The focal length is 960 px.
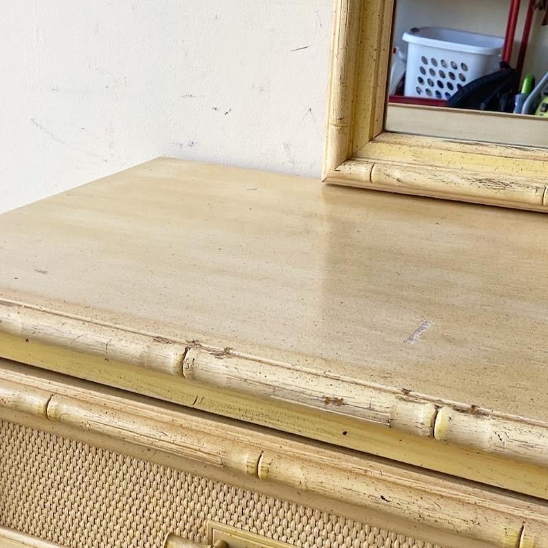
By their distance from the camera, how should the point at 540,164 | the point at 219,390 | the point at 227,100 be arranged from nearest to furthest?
1. the point at 219,390
2. the point at 540,164
3. the point at 227,100

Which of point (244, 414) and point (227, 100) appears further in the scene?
point (227, 100)

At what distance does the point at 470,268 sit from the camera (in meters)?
0.80

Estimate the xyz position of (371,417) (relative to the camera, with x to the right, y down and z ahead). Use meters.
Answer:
(0.06, 0.09, 0.59)

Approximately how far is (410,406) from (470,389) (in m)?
0.04

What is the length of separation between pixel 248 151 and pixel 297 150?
6 centimetres

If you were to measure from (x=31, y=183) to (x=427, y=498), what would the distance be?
841mm

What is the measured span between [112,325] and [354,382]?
180mm

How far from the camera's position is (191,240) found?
842 mm

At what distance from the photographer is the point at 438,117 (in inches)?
38.4

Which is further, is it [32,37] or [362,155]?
[32,37]

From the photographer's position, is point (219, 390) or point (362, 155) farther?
point (362, 155)

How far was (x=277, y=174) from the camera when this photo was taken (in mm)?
1084

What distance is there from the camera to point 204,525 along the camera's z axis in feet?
2.33

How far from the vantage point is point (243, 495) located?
0.69 m

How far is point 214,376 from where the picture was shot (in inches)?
24.7

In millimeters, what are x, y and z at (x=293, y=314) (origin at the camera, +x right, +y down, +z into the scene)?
(13, 29, 685)

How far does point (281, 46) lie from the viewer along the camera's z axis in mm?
1084

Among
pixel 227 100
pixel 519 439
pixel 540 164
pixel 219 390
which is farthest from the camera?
pixel 227 100

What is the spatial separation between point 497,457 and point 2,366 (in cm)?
39

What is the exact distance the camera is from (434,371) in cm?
61

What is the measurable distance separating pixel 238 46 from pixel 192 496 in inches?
22.8

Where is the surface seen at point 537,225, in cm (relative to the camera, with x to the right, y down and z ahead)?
(24, -4, 91)
